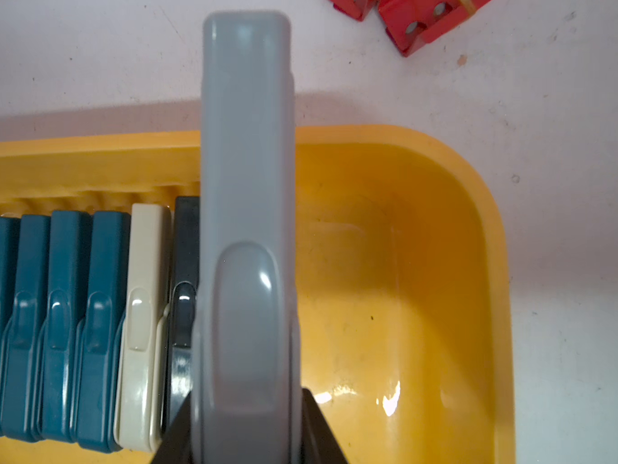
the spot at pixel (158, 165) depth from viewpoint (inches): 6.4
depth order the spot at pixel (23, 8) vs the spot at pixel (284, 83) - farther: spot at pixel (23, 8)
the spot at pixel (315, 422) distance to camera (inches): 3.0
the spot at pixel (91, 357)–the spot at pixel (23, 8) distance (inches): 10.8
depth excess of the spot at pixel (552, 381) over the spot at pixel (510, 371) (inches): 3.1
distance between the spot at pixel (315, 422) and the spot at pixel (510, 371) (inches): 3.9
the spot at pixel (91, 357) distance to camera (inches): 6.7
